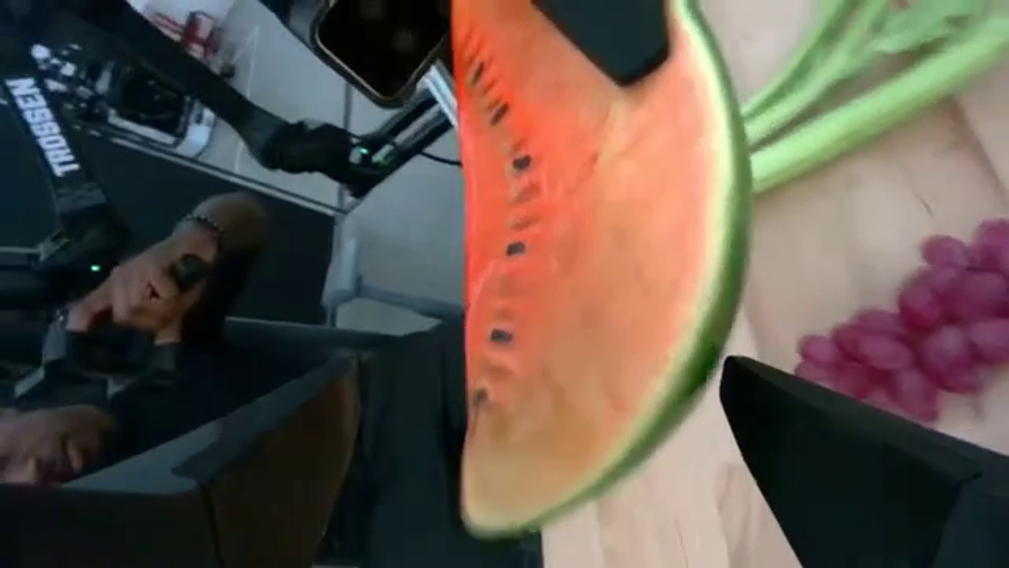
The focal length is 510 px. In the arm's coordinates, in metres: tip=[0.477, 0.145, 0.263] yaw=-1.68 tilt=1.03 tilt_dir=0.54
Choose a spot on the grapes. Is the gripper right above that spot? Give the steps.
Grapes: pixel (930, 316)
Going straight down, the gripper lands at: (550, 374)
Error right in the image: about 0.052 m
Error up in the image: about 0.052 m
Image right, in the arm's axes = (cos(yaw), sin(yaw)) = (cos(-1.68), sin(-1.68)) = (-0.109, -0.994)
Image up, in the arm's axes = (-sin(yaw), cos(yaw)) = (0.994, -0.109)
Move = error right * image right + error up * image up = 0.052 * (-0.109, -0.994) + 0.052 * (0.994, -0.109) = (0.046, -0.057) m
Target = tip + move = (0.477, 0.145) + (0.046, -0.057) = (0.523, 0.088) m
Length of the move = sqrt(0.046^2 + (-0.057)^2) = 0.073 m
Lined up (within 0.02 m)? 0.073 >= 0.02, so no
